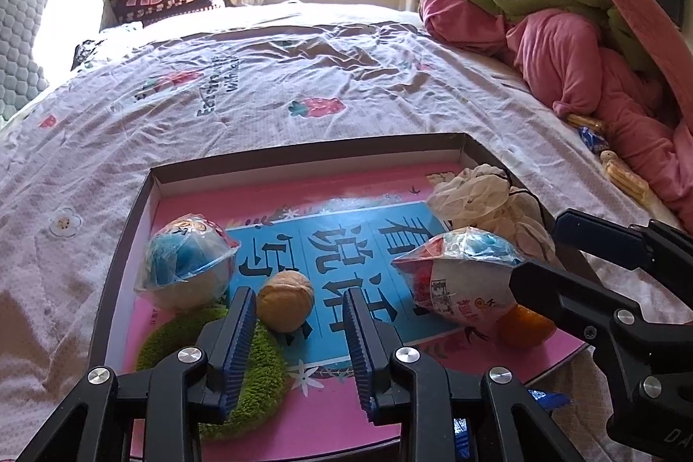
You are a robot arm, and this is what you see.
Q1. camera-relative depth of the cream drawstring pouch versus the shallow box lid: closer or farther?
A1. Closer.

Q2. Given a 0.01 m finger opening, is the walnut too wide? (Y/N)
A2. Y.

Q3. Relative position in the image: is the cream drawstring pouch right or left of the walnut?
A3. Right.

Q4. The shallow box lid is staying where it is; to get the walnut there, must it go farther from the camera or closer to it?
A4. Farther.

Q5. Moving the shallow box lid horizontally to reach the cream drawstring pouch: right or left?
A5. Right.

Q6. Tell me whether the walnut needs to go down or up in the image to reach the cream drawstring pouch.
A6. Up.

